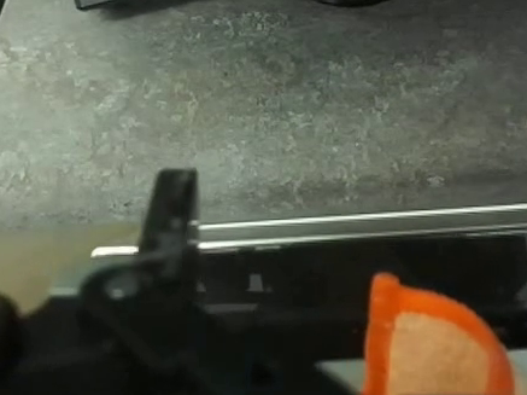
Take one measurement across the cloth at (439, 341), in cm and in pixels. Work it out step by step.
Actual size ~ 2.8 cm
Edge pixels: (364, 341), (499, 341)
Apparent size = 499 - 364 = 135 px
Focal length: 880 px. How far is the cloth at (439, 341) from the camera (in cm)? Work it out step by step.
Distance = focal length * actual size / apparent size = 880 * 2.8 / 135 = 18.3 cm
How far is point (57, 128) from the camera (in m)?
1.12
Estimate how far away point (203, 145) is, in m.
1.10
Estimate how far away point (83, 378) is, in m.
0.11
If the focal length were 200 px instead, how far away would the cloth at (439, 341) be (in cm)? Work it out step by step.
Distance = focal length * actual size / apparent size = 200 * 2.8 / 135 = 4.1 cm
